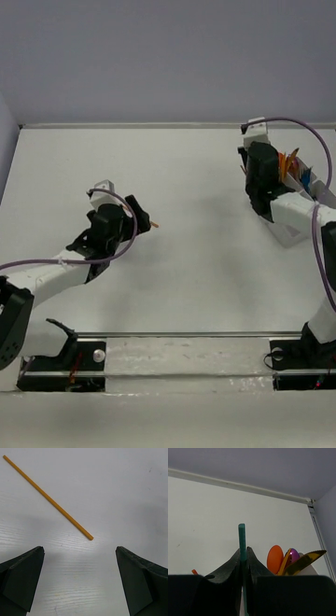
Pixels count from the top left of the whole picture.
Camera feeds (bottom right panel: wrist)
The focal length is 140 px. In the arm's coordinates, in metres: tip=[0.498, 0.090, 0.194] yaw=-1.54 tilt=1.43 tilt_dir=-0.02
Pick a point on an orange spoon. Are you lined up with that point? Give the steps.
Orange spoon: pixel (275, 558)
Where the gripper would land, going straight down: (220, 581)
Gap right in the image ~ 0.050 m
Gap up in the image ~ 0.006 m
Image right, in the arm's axes = (cos(yaw), sin(yaw)) = (cos(-1.54), sin(-1.54)) = (0.031, -1.000)
Image up, in the arm's axes = (-sin(yaw), cos(yaw)) = (1.000, 0.031)
Move = gap right * image right + gap up * image up = 0.050 * (0.031, -1.000) + 0.006 * (1.000, 0.031) = (0.008, -0.050) m
Goal = tip + move = (0.498, 0.090) + (0.008, -0.050) = (0.506, 0.040) m
Length of the move = sqrt(0.008**2 + (-0.050)**2) = 0.051 m
Lined up (within 0.02 m)? 0.051 >= 0.02, so no
